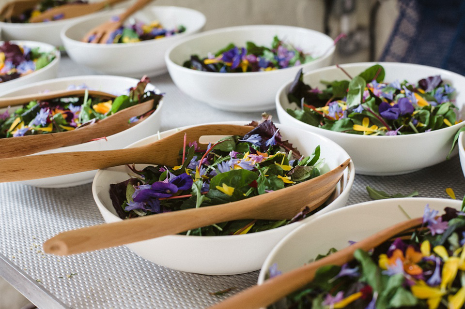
Query: Which is nearer in depth, the surface at (188, 167) or the large white salad bowl at (222, 246)?
Result: The nearer one is the large white salad bowl at (222, 246).
Query: What's the distance to the wooden spoon handle at (139, 229) from the camera position? A rough figure will do.
Result: Close to 24 inches.
Query: How far away does the wooden salad fork at (198, 216) sit from the point where this was shot? A rough figure will do.
Result: The camera is 25 inches from the wooden salad fork at (198, 216).
Query: Give me the range from the camera to the salad bowl filled with greens at (216, 187). A rough figure will do.
Result: 27 inches or so.
Query: Quick one: depth of the surface at (435, 144)? A rough figure will do.
Result: Approximately 31 inches.
Query: Please tell me the depth of the surface at (396, 157) as seen from the camera. A rough figure will do.
Result: About 31 inches.
Query: For this image, determine the depth of the surface at (188, 160). A rough figure will do.
Result: 30 inches.
